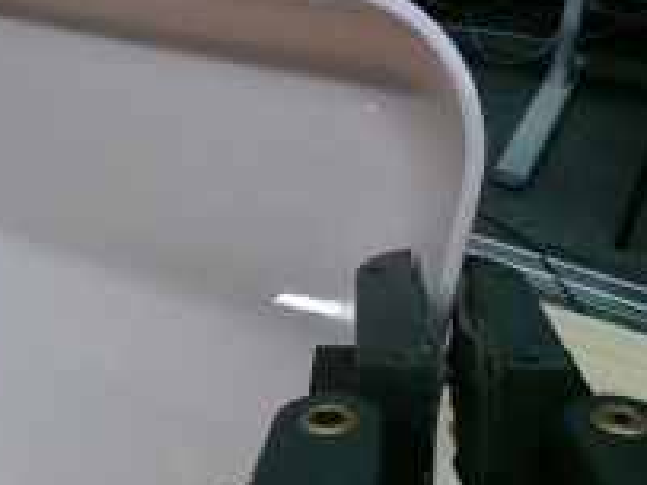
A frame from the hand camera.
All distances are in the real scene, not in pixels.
What is the Euclidean distance between the point at (642, 145) and the point at (81, 269)? No need to be exact. About 1483 millimeters
What's the distance to the raised lid at (97, 253) from the camera position? No need to be exact. About 181 millimeters
What's the as-the-crow-flies distance from the point at (498, 218) to the raised lid at (97, 253)? No need to be exact. About 1200 millimeters
How much further away from here is the point at (588, 196) than the point at (81, 269)? No need to be exact. About 1164 millimeters
Of the point at (498, 218) and the point at (368, 228), which is a longer way from the camera? The point at (498, 218)
Give the 3D distance separating the point at (623, 49) and the point at (588, 196). No need to be exact. About 573 millimeters
Is the point at (642, 145) more than 700 millimeters from where the picture was taken? Yes
need distance the point at (87, 173) to the point at (368, 228)
No need to be exact. About 78 millimeters
